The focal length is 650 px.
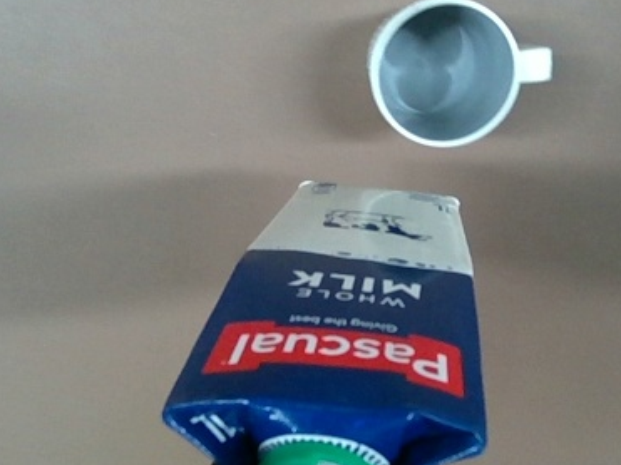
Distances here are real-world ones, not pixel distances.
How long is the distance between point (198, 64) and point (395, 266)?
0.324m

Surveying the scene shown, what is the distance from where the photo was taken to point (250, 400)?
0.127m

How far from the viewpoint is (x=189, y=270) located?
1.666 ft

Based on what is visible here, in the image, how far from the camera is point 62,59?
46.0cm

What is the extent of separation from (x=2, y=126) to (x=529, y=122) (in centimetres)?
37.5

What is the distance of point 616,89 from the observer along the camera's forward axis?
45.2 cm

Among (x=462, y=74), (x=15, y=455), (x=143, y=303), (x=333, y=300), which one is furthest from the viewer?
(x=15, y=455)

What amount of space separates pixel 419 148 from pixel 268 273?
12.63 inches

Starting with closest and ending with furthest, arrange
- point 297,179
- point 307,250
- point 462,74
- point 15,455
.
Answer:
point 307,250, point 462,74, point 297,179, point 15,455

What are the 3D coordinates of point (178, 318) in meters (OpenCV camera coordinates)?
(-0.103, 0.068, 0.521)

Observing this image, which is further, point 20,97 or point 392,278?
point 20,97

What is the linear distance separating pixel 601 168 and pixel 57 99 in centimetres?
39.6

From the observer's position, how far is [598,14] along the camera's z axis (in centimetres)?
43.7

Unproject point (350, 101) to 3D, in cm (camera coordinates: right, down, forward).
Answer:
(2.9, -9.3, 46.2)

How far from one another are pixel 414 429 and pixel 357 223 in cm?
8.8

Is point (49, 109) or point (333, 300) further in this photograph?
point (49, 109)

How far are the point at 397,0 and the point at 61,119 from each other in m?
0.249

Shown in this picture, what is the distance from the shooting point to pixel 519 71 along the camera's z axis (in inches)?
14.13

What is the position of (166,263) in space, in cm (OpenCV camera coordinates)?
(-10.9, 2.4, 50.6)

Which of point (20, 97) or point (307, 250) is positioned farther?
point (20, 97)

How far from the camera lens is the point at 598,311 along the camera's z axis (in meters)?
0.509

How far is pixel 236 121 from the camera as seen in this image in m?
0.470

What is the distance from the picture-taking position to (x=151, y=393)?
0.544 metres
